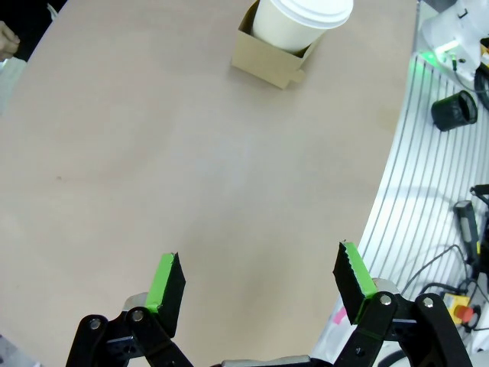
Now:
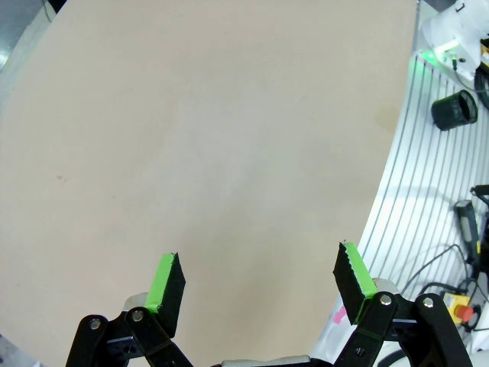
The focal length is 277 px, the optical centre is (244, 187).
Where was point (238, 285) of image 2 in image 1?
[238, 285]
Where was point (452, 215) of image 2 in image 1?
[452, 216]
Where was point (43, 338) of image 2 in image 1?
[43, 338]
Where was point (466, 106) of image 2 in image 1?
[466, 107]
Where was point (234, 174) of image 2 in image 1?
[234, 174]
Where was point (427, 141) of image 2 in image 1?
[427, 142]
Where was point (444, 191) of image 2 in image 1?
[444, 191]
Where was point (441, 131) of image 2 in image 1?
[441, 132]
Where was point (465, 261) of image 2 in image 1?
[465, 262]
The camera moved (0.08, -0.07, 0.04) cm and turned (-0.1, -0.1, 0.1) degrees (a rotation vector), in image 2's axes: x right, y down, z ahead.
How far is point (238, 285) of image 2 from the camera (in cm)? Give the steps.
Same point in image 1: (238, 285)
Lens distortion: small
Without the rotation = (238, 285) rotated by (0.1, 0.1, -0.1) degrees = (239, 284)
Disparity in x = 239 − 238 = 1 px, too small to triangulate
Depth ≈ 36.2 cm
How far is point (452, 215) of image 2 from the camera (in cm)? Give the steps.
Same point in image 1: (452, 216)
Lens distortion: too large to triangulate
Depth ≈ 56.6 cm
